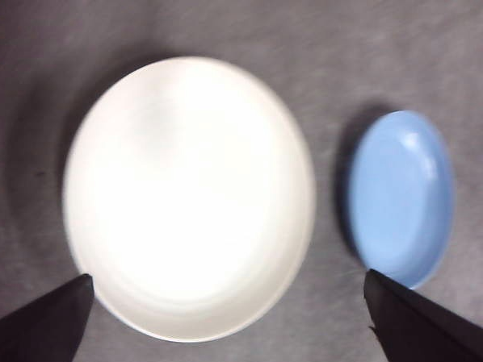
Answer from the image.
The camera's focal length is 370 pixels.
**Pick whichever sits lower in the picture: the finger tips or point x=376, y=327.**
Point x=376, y=327

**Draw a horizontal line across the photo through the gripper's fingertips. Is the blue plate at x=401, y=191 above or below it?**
Above

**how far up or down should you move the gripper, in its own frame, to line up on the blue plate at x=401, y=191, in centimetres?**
Down: 8 cm

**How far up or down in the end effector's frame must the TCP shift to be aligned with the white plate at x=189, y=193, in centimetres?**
Down: 3 cm

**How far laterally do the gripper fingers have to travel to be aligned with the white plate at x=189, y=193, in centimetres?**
Left: 3 cm

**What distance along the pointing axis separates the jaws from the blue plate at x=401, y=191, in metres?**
Approx. 0.30 m

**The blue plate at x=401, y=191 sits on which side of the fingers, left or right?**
Right

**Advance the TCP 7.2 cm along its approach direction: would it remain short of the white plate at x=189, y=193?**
Yes

